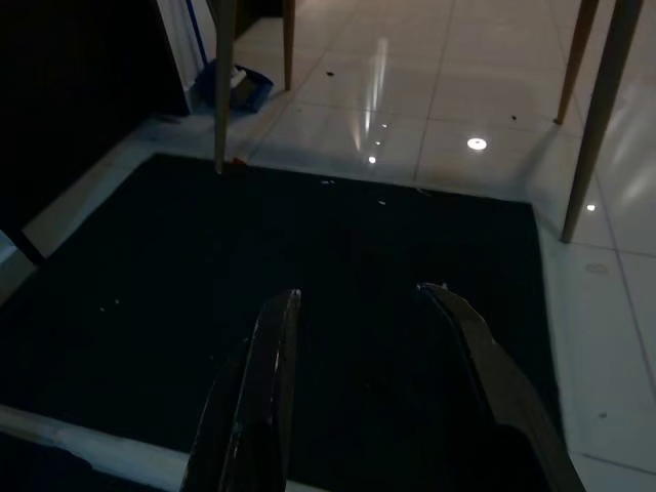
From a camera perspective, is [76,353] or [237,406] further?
[76,353]

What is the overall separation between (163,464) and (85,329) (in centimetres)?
38.1

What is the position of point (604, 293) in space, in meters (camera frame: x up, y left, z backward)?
(-0.129, -0.657, -0.997)

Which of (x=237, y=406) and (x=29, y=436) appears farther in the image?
(x=29, y=436)

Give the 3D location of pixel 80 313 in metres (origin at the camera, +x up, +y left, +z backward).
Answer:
(-0.176, 0.592, -0.996)

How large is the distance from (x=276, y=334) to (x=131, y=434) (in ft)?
2.949

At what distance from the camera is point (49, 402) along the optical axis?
0.861m

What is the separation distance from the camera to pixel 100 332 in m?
0.961

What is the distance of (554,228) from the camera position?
115.0 cm

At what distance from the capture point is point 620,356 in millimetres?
890

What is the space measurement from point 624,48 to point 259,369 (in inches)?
41.29

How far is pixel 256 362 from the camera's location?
3.04 inches

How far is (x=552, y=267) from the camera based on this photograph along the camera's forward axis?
1054 mm

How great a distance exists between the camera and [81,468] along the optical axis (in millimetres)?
780

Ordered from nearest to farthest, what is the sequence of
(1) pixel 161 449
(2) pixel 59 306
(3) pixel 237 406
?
(3) pixel 237 406 → (1) pixel 161 449 → (2) pixel 59 306

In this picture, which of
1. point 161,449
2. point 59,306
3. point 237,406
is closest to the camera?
point 237,406

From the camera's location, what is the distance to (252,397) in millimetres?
70

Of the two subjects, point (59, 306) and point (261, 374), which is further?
point (59, 306)

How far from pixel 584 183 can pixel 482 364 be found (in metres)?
1.115

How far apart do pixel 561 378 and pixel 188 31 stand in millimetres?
1586

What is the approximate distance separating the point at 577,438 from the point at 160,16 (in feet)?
5.303

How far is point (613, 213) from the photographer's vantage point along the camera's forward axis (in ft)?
3.883

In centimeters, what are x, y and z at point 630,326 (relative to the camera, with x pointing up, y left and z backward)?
(-19.5, -67.6, -93.6)
